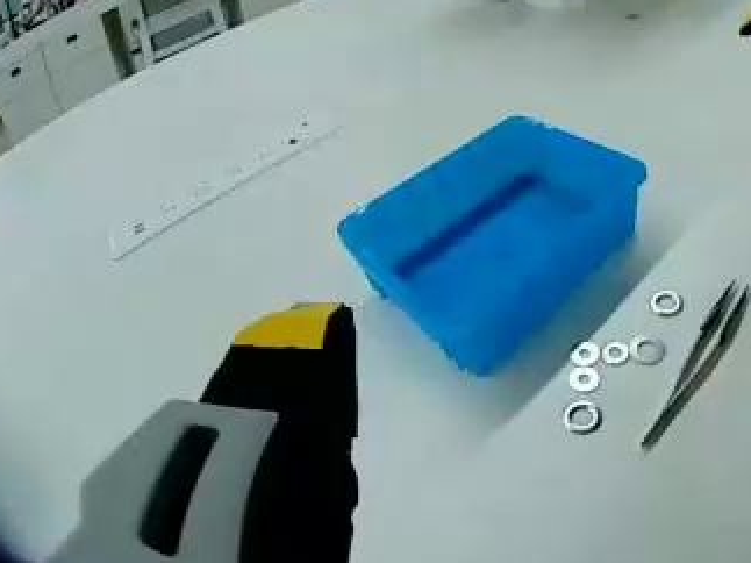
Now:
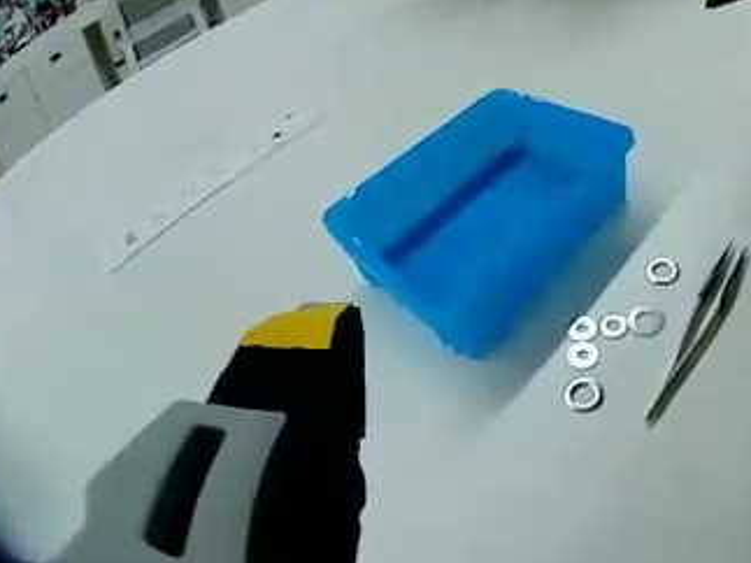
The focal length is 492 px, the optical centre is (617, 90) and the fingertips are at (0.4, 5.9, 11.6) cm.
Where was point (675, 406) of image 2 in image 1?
[672, 432]
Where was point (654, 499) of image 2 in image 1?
[645, 518]
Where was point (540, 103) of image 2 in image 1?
[556, 132]
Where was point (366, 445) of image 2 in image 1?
[360, 446]
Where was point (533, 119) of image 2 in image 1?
[548, 147]
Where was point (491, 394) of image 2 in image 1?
[493, 410]
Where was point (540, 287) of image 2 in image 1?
[547, 310]
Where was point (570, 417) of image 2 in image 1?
[568, 437]
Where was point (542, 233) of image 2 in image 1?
[552, 259]
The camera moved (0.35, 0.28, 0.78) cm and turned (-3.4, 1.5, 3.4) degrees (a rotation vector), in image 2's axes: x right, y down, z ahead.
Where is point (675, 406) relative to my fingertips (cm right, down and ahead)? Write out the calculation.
Match in image 1: (672, 432)
Lens distortion: too large to triangulate
Depth by eye ≈ 20.0 cm
Right of the camera ≈ 2.8 cm
Down from the camera ≈ 15.2 cm
Offset = (right, down, depth) - fingertips = (2.8, 15.2, 20.0) - (0.4, 5.9, 11.6) = (2.4, 9.3, 8.4) cm
Between the fingers? no
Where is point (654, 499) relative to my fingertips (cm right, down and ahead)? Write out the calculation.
Match in image 1: (645, 518)
Lens distortion: too large to triangulate
Depth by eye ≈ 15.8 cm
Right of the camera ≈ 1.6 cm
Down from the camera ≈ 17.7 cm
Offset = (right, down, depth) - fingertips = (1.6, 17.7, 15.8) - (0.4, 5.9, 11.6) = (1.2, 11.8, 4.2) cm
Between the fingers? no
